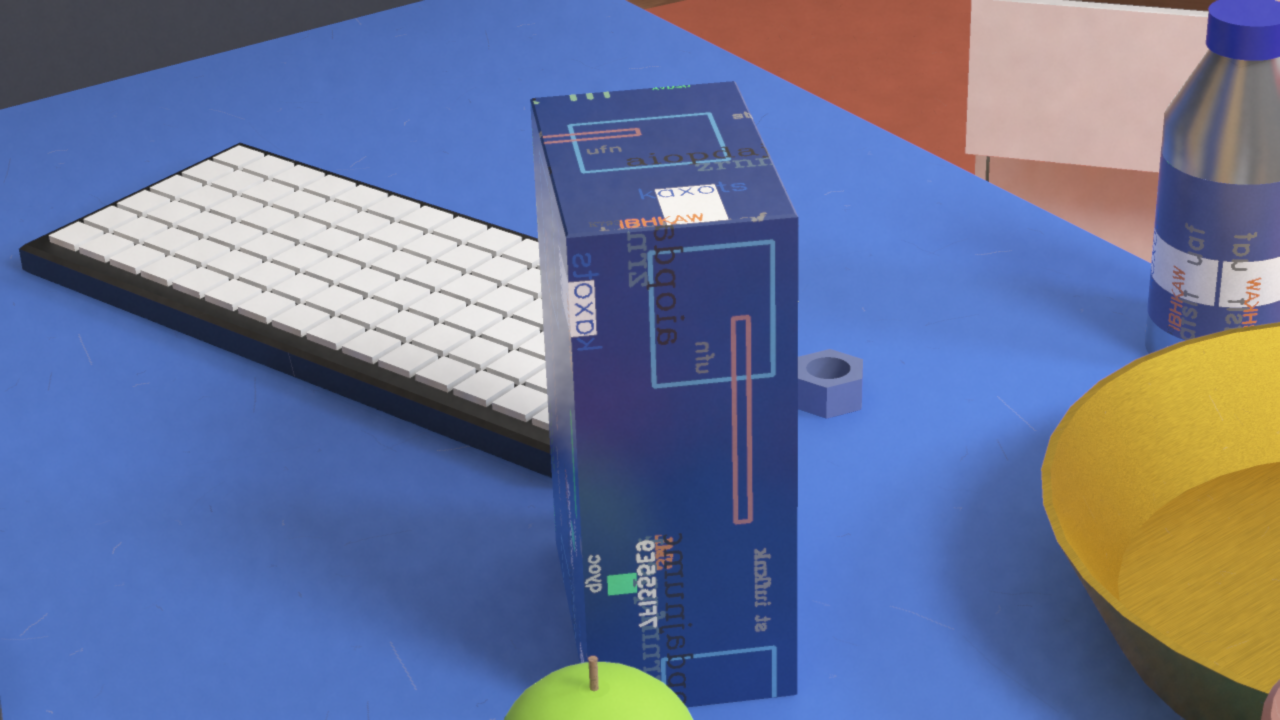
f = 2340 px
The nut at column 830, row 383 appears at a camera distance of eighty-seven centimetres.
Looking through the camera, the point at column 610, row 397 is about sixty-seven centimetres away.
From the lens, the box at column 672, row 385 is about sixty-seven centimetres away.
The keyboard at column 330, row 290 is at a depth of ninety-four centimetres.
